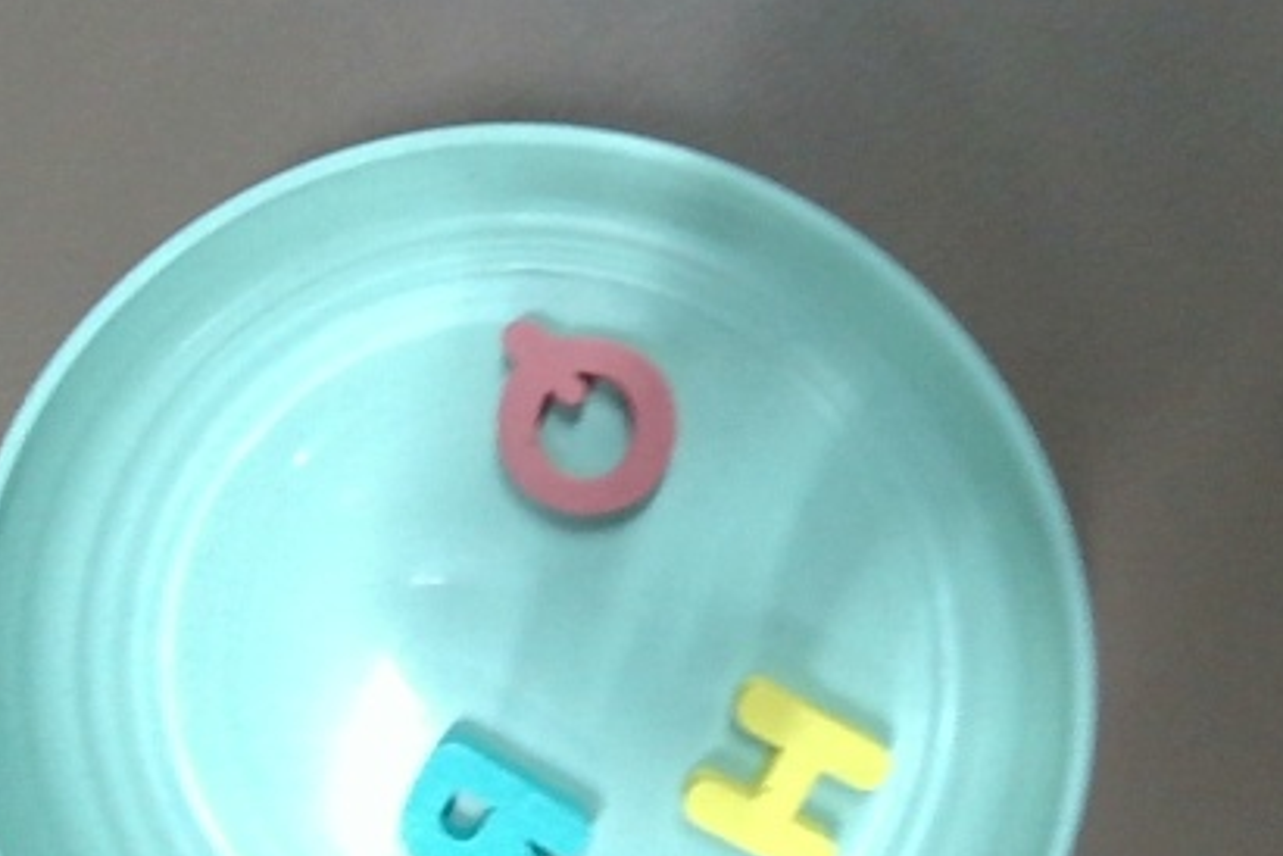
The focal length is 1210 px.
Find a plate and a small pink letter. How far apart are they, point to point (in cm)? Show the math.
Plate: pixel (266, 563), depth ≈ 23.0 cm
Small pink letter: pixel (557, 370), depth ≈ 21.8 cm
Difference in the image plane ≈ 6.6 cm
Depth difference = 23.0 - 21.8 = 1.2 cm
Straight-line distance = sqrt(difference in the image plane^2 + depth difference^2) = sqrt(6.6^2 + 1.2^2) = 6.7 cm
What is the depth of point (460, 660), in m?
0.232
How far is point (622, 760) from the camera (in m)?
0.233
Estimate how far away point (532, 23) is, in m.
0.223
